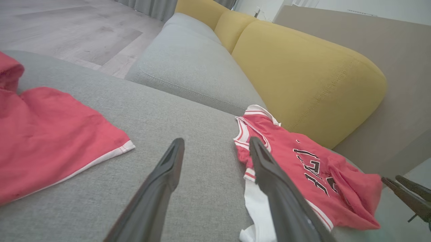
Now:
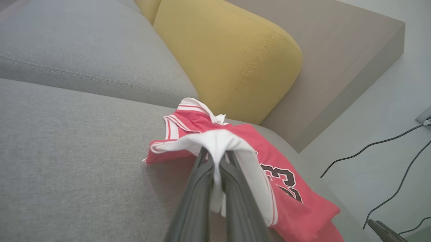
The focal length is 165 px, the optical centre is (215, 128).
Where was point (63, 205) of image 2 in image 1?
[198, 162]
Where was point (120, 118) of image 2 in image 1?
[220, 121]
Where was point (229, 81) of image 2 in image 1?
[303, 103]
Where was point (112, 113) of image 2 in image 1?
[215, 116]
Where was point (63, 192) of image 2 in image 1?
[197, 155]
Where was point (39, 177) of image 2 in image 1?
[185, 144]
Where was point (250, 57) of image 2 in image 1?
[327, 81]
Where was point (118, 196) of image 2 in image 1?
[226, 167]
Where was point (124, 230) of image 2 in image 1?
[231, 188]
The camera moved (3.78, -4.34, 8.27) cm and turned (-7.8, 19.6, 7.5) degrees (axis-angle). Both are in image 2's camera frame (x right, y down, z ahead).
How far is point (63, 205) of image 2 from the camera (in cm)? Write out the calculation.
Same point in image 1: (198, 162)
Lens distortion: too large to triangulate
Estimated depth ≈ 14.2 cm
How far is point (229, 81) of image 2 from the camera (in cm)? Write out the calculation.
Same point in image 1: (303, 103)
Lens distortion: small
With the camera's turn undone = (303, 103) rotated by (7.8, -19.6, -7.5) degrees = (236, 76)
Parallax in x = 236 - 229 = 7 px, too small to triangulate
Estimated depth ≈ 59.3 cm
